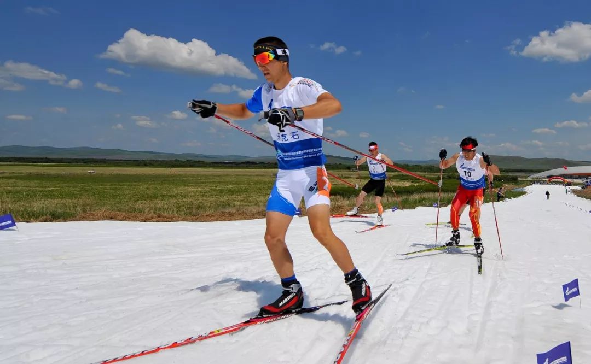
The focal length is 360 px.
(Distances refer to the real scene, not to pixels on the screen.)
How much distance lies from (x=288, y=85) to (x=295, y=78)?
11cm

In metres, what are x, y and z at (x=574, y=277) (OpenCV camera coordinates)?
(4.46, 1.54, 5.70)

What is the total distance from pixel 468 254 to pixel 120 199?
30262 mm

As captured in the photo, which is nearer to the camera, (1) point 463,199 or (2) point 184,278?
(2) point 184,278

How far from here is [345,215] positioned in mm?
15336

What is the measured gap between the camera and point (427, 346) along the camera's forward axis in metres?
3.40

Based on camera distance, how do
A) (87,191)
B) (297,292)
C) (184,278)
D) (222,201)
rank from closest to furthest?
(297,292) < (184,278) < (222,201) < (87,191)

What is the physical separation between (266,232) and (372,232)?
7.31 metres

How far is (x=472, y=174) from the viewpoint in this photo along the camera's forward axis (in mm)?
7855

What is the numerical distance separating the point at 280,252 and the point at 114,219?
414 inches

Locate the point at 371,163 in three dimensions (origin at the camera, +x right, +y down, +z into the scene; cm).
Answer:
(259, -64, 1216)

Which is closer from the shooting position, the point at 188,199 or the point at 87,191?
the point at 188,199

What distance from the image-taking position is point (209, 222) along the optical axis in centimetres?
1284

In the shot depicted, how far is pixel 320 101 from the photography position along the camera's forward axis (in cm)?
348

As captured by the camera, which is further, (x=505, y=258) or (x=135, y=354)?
(x=505, y=258)

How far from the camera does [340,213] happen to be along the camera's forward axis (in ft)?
55.8

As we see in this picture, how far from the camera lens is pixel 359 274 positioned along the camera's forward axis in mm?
3904

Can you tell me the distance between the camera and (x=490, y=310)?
4.31 meters

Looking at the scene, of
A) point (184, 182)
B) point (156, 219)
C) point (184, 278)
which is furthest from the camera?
point (184, 182)

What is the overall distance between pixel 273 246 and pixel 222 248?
4.51m

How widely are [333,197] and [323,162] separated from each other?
71.6 feet

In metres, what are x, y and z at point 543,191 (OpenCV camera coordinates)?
(38.48, 1.49, 55.34)

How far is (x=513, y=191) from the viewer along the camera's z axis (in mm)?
51312
